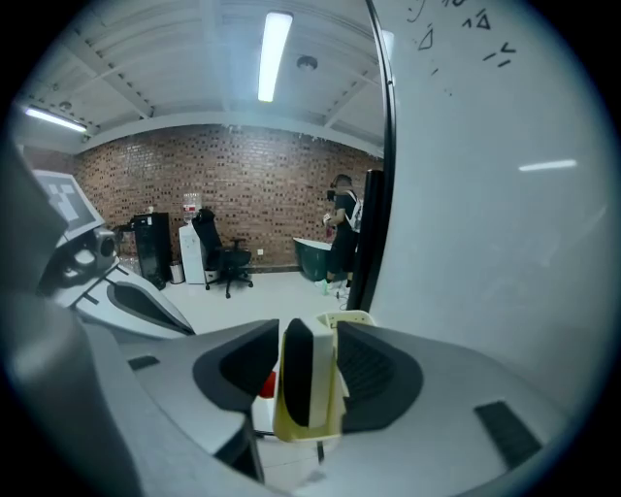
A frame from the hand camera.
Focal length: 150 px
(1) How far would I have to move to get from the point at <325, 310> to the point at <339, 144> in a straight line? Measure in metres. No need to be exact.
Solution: 2.83 m
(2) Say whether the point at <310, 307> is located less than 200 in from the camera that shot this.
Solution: Yes
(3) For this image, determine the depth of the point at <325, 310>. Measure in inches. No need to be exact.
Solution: 64 in
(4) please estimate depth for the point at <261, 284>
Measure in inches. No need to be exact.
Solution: 82 in
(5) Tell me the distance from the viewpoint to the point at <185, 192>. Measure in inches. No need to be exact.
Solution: 70 in
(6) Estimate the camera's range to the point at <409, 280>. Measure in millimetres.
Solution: 106 mm
